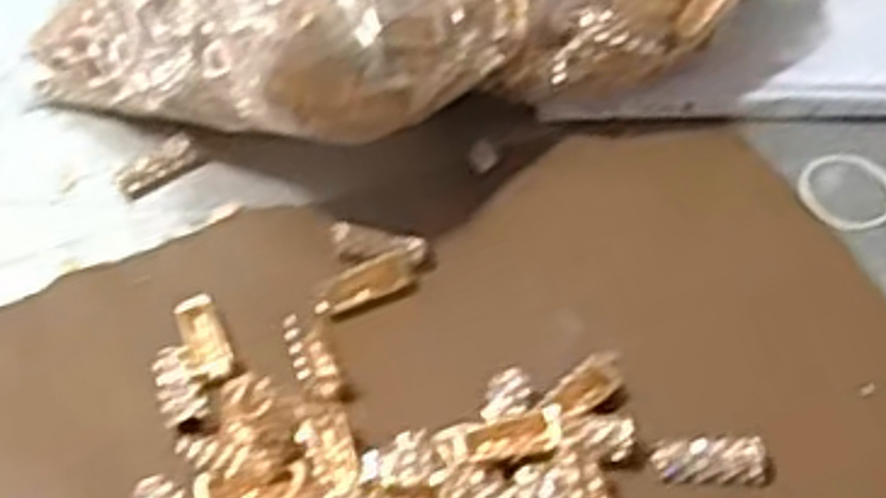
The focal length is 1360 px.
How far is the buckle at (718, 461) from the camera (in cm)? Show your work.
Endpoints: (647, 461), (772, 461)
Actual size ≈ 4.2 cm
Size in the image = 772 - 647 = 125 px
Depth = focal length · actual size / size in the image = 1360 · 4.2 / 125 = 45.7 cm
